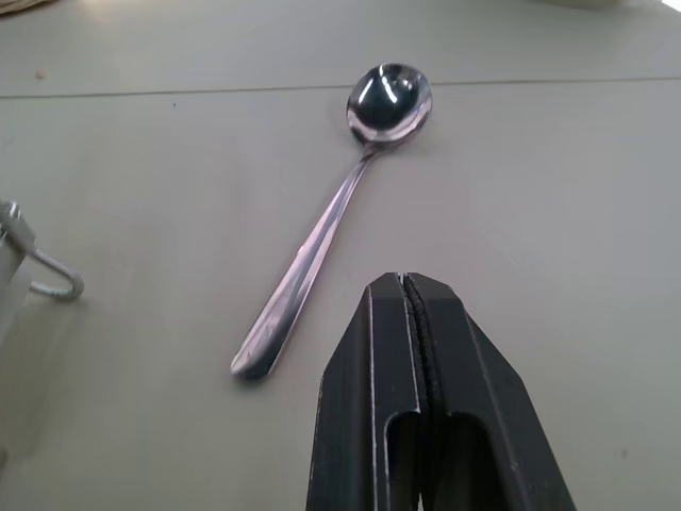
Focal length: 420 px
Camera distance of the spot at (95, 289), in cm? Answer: The depth is 14.5 centimeters.
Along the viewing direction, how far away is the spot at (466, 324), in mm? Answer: Somewhere near 71 millimeters.
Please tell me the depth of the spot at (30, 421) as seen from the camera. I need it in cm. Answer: That's 11.5 centimeters.
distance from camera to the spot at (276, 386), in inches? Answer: The camera is 4.8 inches from the spot at (276, 386).
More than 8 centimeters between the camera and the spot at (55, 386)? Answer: yes
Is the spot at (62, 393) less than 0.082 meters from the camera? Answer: no
